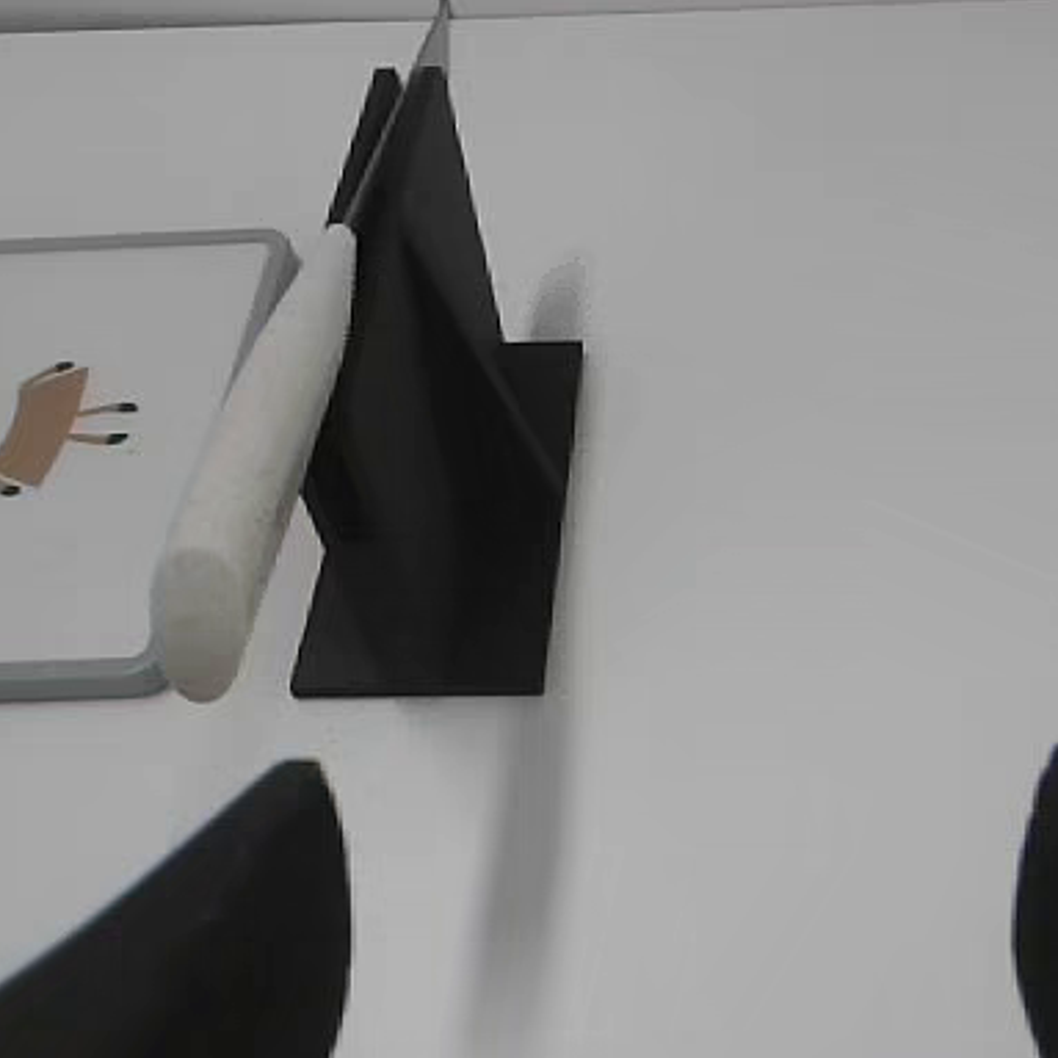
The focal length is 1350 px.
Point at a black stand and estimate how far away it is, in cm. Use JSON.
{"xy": [435, 493], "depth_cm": 40.0}
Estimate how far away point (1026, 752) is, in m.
0.391
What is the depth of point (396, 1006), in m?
0.356
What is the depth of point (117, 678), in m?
0.416
